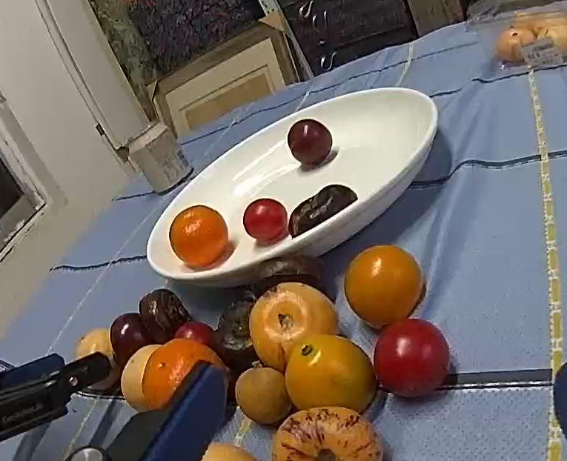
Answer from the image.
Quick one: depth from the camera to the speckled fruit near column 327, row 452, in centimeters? 14.6
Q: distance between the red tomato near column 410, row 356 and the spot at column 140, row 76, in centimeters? 183.9
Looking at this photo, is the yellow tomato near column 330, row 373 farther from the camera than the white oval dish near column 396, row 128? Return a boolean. False
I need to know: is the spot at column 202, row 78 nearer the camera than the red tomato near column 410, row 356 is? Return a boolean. False
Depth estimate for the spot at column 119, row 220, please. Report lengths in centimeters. 63.4
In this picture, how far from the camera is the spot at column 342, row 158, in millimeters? 393
